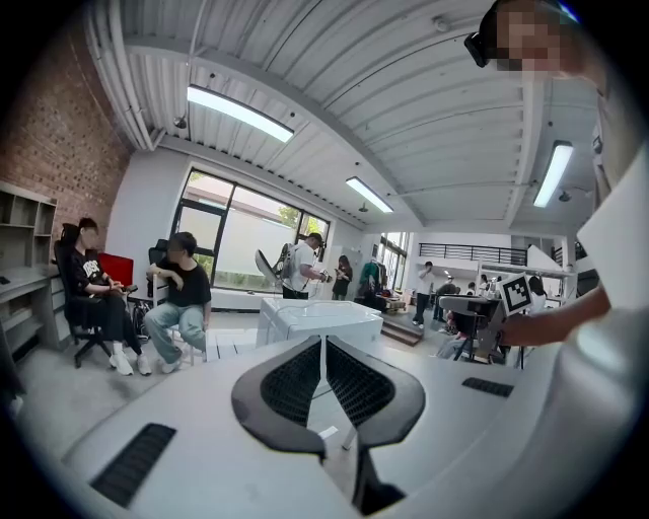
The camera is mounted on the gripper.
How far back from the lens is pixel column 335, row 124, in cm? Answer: 139 cm
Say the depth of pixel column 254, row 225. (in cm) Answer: 315 cm
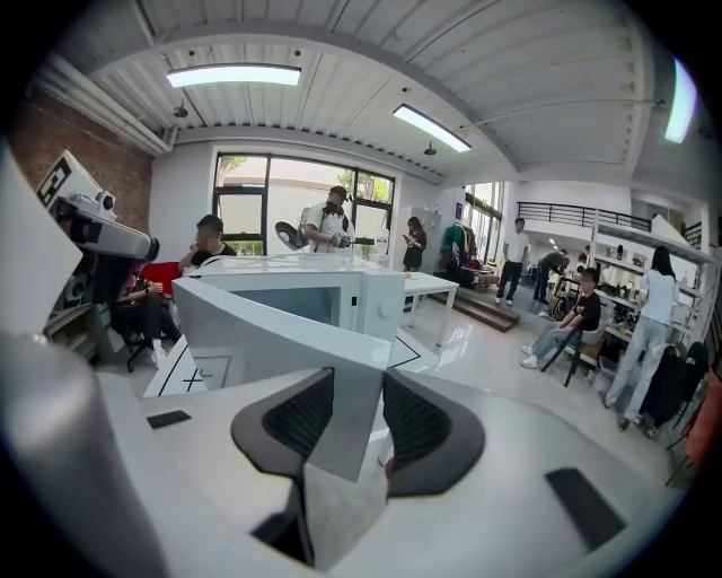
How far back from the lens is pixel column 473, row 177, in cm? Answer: 288 cm
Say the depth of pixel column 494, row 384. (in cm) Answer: 132 cm
